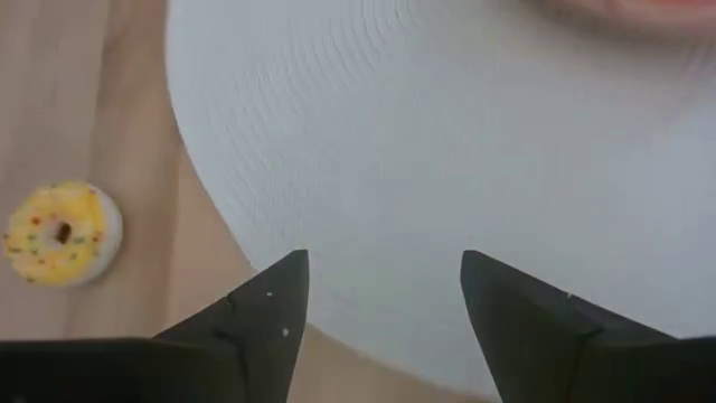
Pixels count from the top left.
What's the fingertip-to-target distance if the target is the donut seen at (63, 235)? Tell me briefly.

The fingertips are 153 mm from the donut seen at (63, 235).

